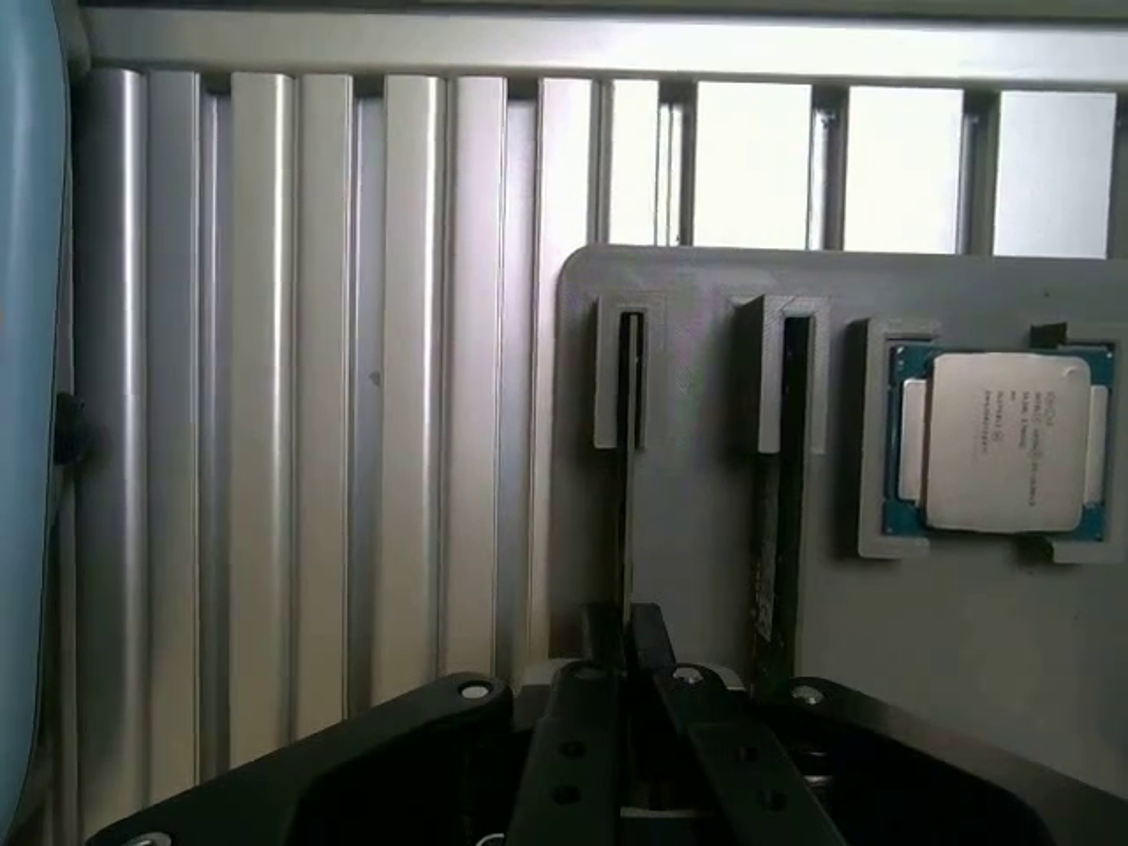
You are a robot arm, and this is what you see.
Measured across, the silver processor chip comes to 4 cm.
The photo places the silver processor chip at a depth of 16 cm.
